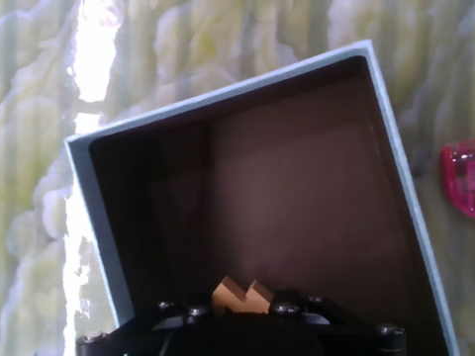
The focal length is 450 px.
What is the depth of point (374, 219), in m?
0.254
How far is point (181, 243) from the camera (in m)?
0.277
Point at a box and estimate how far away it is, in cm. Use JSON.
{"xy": [247, 186], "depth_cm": 26.7}
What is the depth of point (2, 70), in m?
0.297
